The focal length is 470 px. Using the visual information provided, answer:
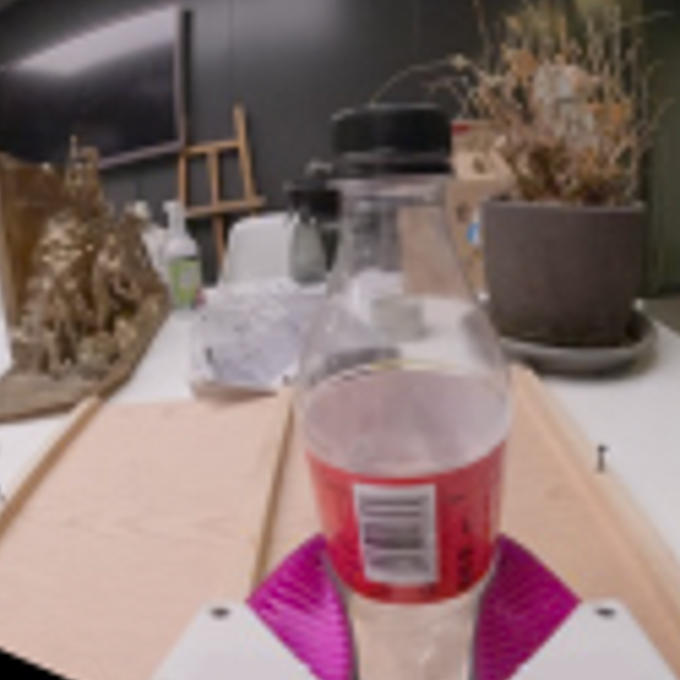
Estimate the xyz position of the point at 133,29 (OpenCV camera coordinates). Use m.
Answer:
(-1.225, -1.684, 1.994)

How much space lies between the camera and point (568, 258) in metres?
0.479

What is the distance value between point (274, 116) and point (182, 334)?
190.7cm

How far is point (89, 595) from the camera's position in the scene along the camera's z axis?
0.271 meters

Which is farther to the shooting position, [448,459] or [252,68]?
[252,68]

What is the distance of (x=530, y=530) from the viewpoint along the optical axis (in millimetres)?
297

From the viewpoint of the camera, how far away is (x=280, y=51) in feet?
7.199

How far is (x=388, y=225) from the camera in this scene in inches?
3.56

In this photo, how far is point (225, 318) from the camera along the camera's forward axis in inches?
32.72

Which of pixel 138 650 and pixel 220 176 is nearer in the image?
pixel 138 650

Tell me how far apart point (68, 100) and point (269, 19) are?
48.04 inches

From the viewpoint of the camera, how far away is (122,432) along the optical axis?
49.6cm

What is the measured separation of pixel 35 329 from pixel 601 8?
3.513 meters

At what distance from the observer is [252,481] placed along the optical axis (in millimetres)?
374

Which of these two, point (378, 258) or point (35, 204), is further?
point (35, 204)

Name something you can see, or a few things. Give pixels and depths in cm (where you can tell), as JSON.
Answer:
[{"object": "wooden board", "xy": [133, 508], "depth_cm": 36.9}, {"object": "pale table", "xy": [677, 427], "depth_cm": 38.1}, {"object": "potted dry plant", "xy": [557, 236], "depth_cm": 47.5}, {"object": "brown bag", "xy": [68, 291], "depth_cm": 63.1}, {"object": "glass vessel", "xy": [394, 252]}, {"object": "clear plastic bottle", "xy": [410, 481]}]

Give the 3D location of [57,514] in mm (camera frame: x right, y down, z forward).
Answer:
(-271, 155, 360)

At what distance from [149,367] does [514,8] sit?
277.0cm
